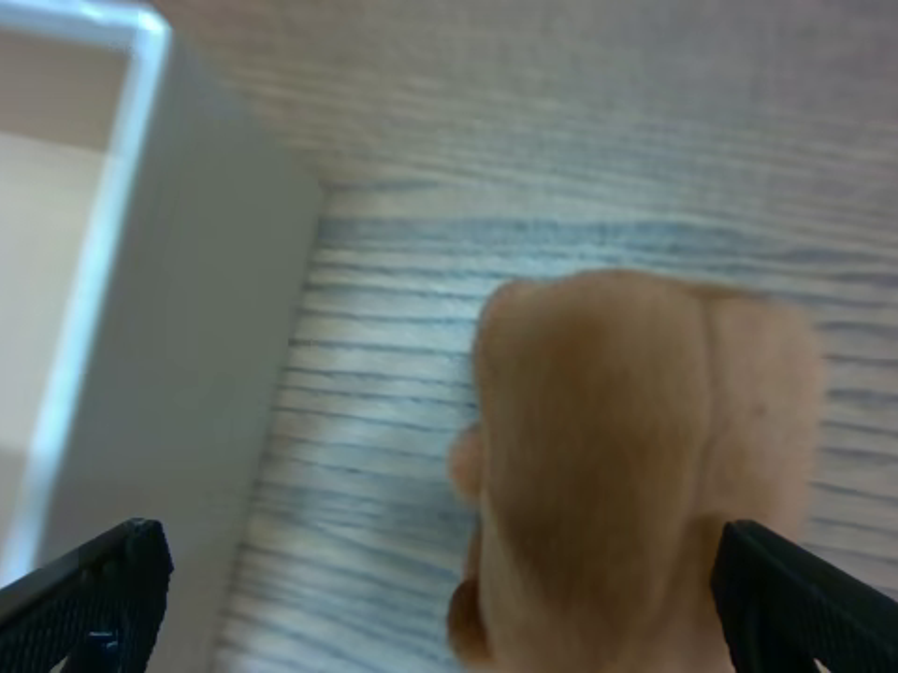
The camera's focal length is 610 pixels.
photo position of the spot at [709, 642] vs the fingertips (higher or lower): lower
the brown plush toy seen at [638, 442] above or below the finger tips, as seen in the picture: above
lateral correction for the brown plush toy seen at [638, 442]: right
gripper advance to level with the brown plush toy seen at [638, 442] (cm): 3
